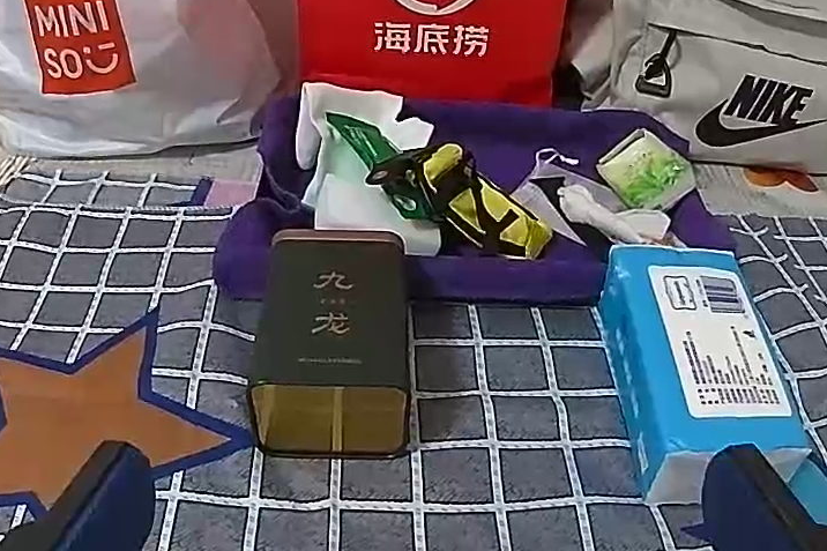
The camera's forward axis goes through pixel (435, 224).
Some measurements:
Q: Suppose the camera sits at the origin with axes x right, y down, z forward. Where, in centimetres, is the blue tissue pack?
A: (15.2, 6.1, 36.5)
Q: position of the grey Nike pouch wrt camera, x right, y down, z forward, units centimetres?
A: (28.6, -16.3, 59.0)
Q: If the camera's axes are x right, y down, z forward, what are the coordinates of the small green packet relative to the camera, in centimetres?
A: (17.2, -6.9, 54.7)
